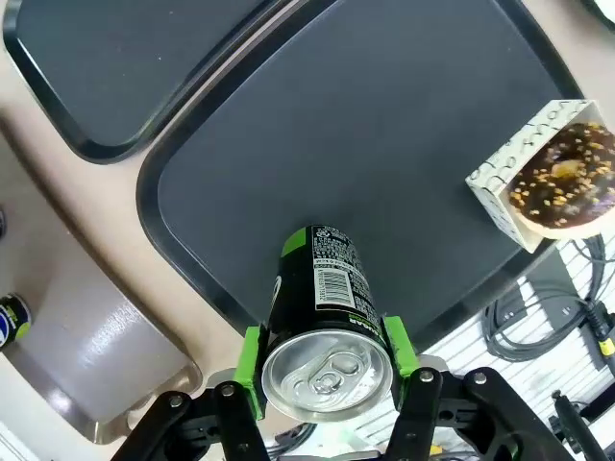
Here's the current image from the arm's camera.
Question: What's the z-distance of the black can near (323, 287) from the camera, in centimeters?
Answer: The black can near (323, 287) sits about 14 centimeters away.

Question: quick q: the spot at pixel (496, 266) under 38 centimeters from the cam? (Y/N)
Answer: Y

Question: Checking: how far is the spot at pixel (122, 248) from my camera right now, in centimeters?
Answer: Depth: 28 centimeters.

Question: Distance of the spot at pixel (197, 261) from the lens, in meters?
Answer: Around 0.28 meters.

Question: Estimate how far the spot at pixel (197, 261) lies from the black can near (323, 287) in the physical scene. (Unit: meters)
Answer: Best guess: 0.17 meters.

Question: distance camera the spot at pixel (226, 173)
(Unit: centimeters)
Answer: Around 25 centimeters.

